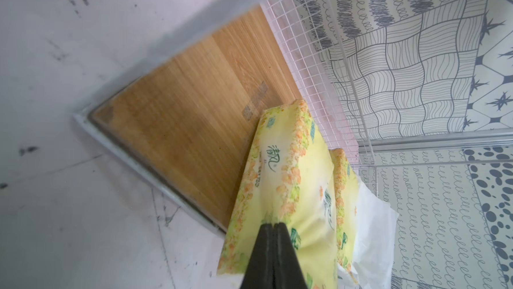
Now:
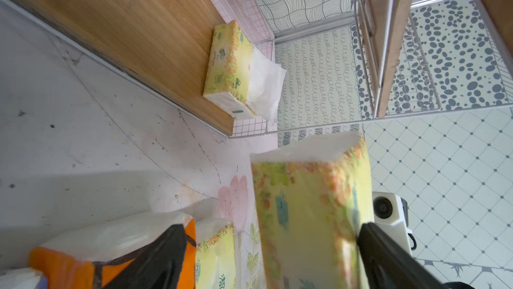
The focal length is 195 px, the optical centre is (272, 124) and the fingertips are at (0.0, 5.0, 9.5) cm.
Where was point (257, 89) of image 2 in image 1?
[361, 242]
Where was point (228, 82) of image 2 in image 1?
[334, 240]
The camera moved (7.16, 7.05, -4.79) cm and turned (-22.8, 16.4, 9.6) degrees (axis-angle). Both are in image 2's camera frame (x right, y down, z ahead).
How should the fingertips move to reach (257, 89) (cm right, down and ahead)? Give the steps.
Match in image 1: (361, 242)
Lens distortion: small, but non-square pixels can throw off triangulation
Depth ≈ 33.8 cm
Right of the camera ≈ -2.7 cm
Down from the camera ≈ -5.7 cm
Offset = (right, down, depth) − fingertips = (-2.7, -5.7, 33.8) − (0.0, 5.0, 9.5) = (-2.7, -10.7, 24.3) cm
Between the fingers? no
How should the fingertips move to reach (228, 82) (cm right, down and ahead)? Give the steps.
Match in image 1: (334, 240)
Lens distortion: small, but non-square pixels can throw off triangulation
Depth ≈ 27.1 cm
Right of the camera ≈ -6.2 cm
Down from the camera ≈ -5.5 cm
Offset = (right, down, depth) − fingertips = (-6.2, -5.5, 27.1) − (0.0, 5.0, 9.5) = (-6.2, -10.5, 17.6) cm
Between the fingers? no
